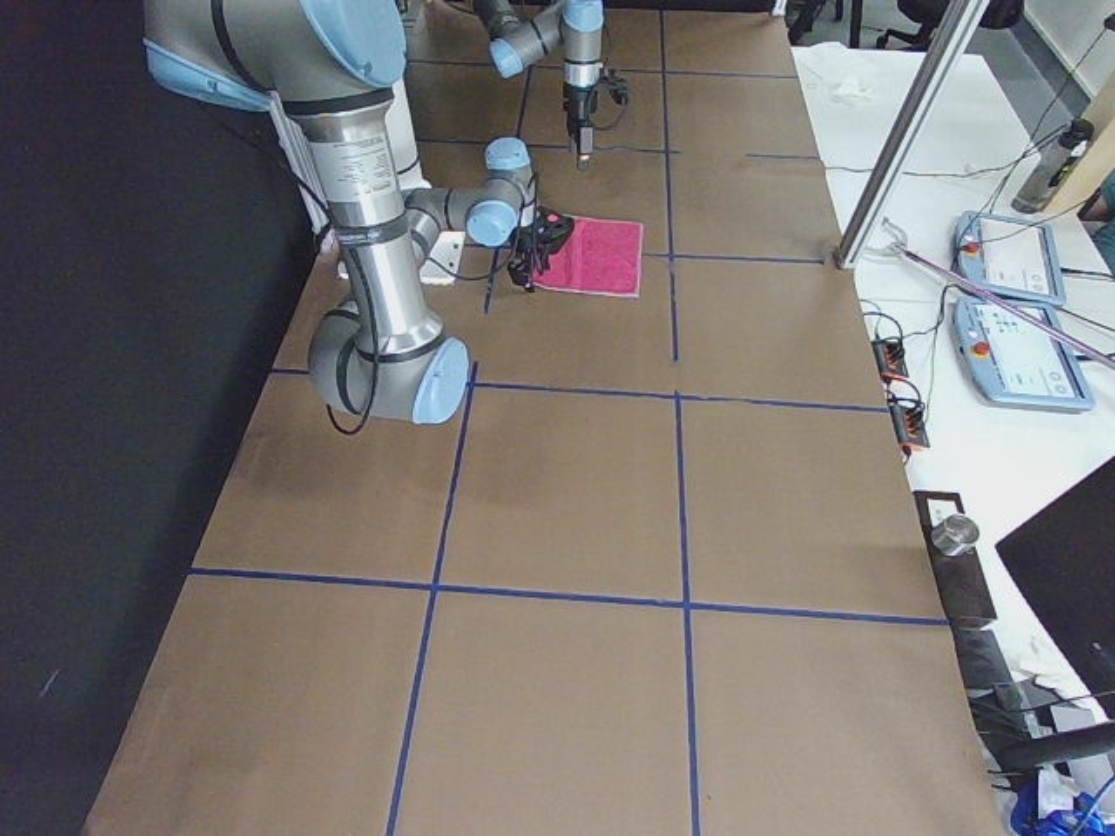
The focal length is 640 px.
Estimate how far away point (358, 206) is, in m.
0.707
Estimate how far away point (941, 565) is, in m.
1.074
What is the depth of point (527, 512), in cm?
109.7
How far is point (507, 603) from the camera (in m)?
1.008
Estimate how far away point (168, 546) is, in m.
1.133
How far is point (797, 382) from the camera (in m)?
1.263
